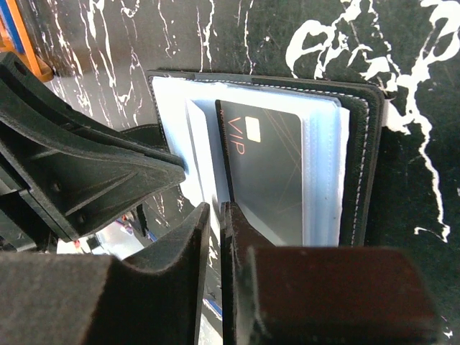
Distance from the claw tips to the card holder at pixel (x=363, y=100) is estimated at 8.7 cm.
